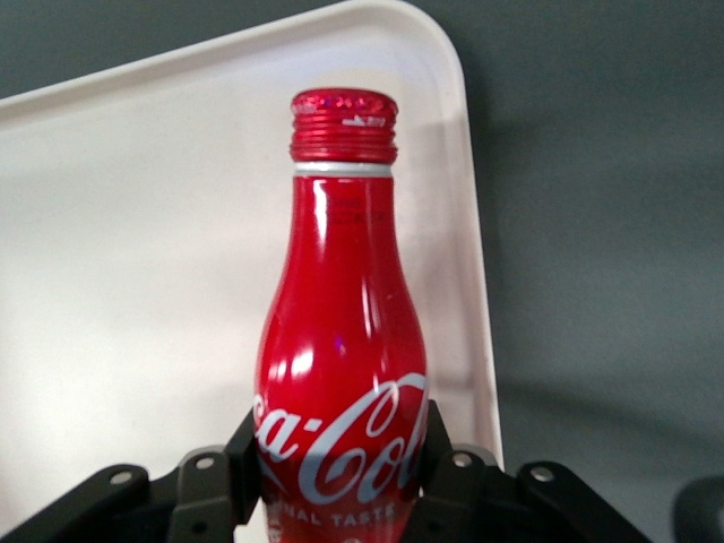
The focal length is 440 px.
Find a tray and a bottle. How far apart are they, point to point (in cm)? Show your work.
Tray: at (147, 169), depth ~ 21.2 cm
Bottle: at (341, 384), depth ~ 10.4 cm
Difference in the image plane ~ 12.7 cm
Depth difference = 21.2 - 10.4 = 10.8 cm
Total distance = sqrt(difference in the image plane**2 + depth difference**2) = sqrt(12.7**2 + 10.8**2) = 16.7 cm
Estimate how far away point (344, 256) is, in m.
0.106
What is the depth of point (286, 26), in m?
0.181
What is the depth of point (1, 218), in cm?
24.0
